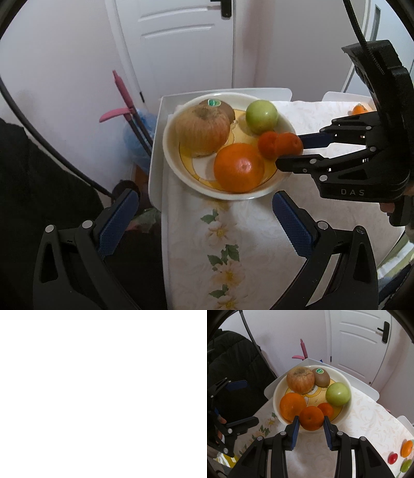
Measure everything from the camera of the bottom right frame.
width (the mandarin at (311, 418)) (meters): 0.04
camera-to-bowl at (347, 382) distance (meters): 0.19
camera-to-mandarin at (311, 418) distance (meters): 0.10
